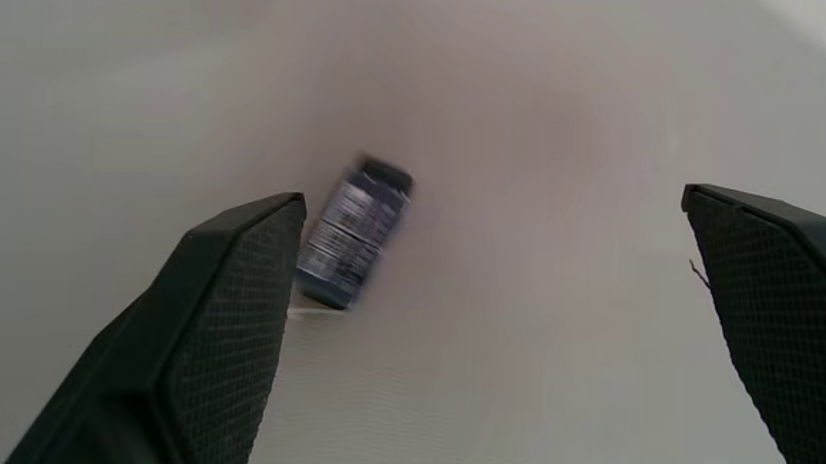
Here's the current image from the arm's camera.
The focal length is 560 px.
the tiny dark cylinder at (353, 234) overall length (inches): 1.2
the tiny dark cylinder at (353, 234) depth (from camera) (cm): 11.4
